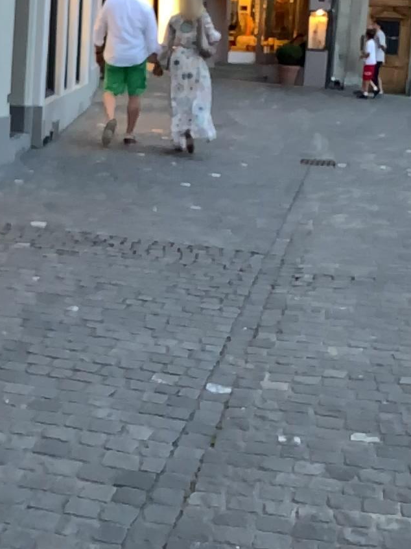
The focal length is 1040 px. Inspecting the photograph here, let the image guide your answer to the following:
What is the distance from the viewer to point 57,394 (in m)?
3.60

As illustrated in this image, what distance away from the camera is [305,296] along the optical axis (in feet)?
16.6

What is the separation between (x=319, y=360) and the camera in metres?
4.16

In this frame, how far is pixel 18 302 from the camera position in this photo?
464 cm

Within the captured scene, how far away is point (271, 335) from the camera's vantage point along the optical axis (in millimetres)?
4453

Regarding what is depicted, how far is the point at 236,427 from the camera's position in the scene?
3442 mm

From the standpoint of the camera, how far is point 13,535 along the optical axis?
266 centimetres

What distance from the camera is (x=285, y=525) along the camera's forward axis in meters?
2.81

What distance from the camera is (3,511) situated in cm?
277
